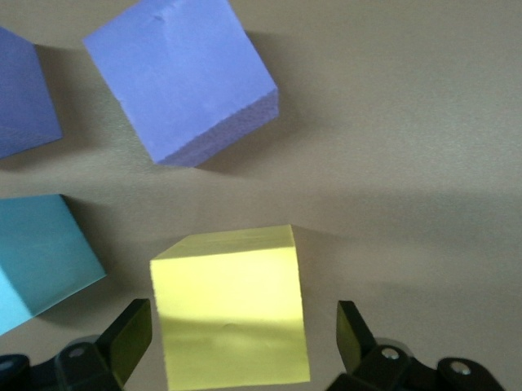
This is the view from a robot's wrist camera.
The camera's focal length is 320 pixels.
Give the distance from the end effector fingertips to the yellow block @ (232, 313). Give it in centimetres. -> Approximately 3.6 cm.
